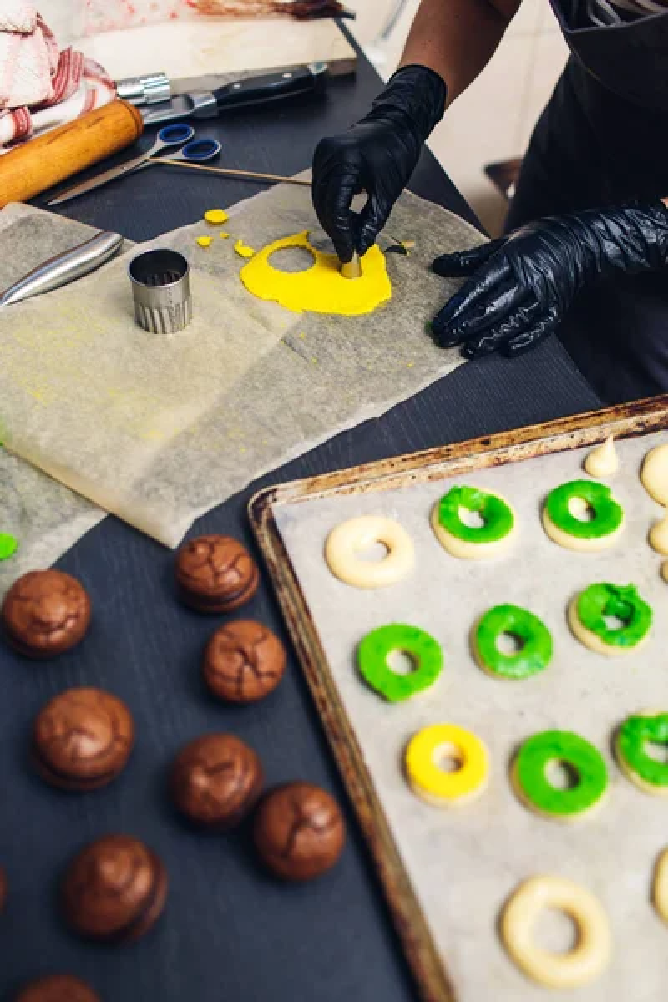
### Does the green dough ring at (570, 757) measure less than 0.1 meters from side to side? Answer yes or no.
Yes.

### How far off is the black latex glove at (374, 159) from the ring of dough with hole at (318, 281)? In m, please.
About 0.107 meters.

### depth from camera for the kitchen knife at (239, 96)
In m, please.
About 1.221 meters.

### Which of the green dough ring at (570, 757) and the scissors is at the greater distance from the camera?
The scissors.

